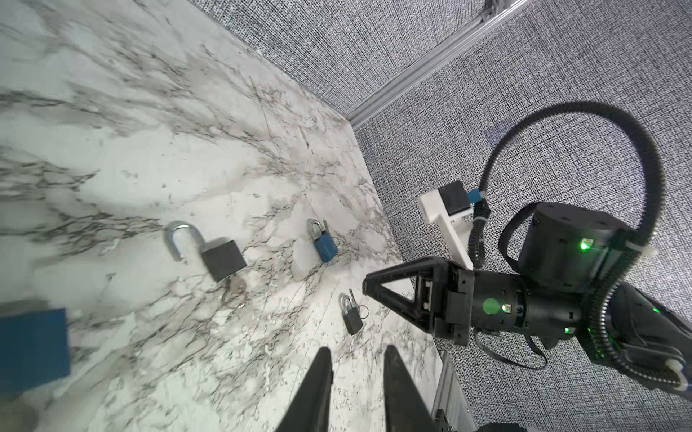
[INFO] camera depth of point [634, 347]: 20.0 cm.
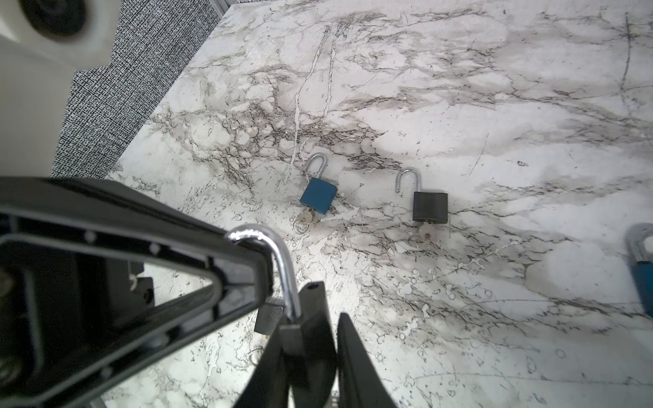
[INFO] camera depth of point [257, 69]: 44.3 cm.
